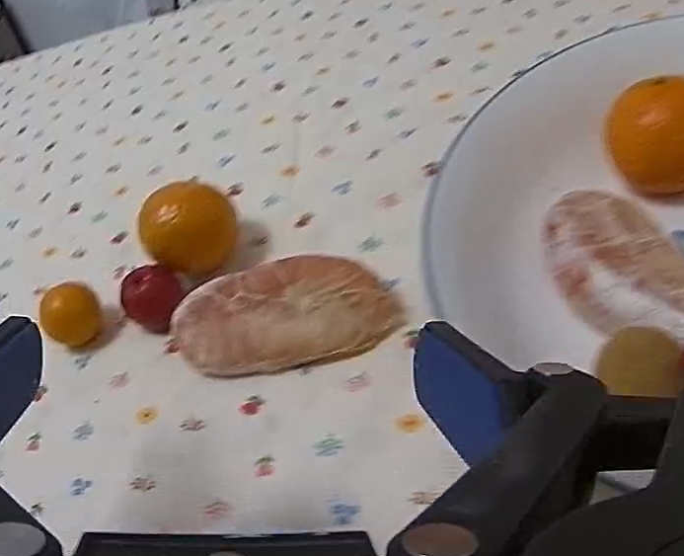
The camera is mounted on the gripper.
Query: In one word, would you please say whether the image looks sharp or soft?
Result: Soft
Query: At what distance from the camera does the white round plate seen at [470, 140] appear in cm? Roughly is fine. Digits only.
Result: 24
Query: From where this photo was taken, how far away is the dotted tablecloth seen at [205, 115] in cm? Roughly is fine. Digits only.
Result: 38
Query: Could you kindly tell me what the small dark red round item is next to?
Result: The small dark red round item is next to a pale pink, elongated piece.
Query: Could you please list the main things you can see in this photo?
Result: Fruit, a plate, a patterned tablecloth, a gripper
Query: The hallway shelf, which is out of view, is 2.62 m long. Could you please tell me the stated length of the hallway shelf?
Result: 2.62 m
